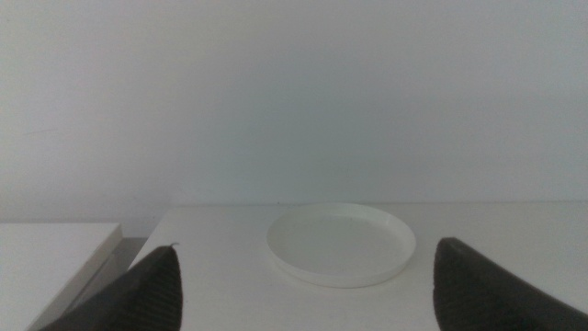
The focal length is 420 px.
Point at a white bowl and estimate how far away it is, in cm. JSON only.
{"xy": [342, 245], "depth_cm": 53.5}
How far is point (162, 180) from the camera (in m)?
0.65
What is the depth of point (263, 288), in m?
0.46
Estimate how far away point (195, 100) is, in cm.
60.7
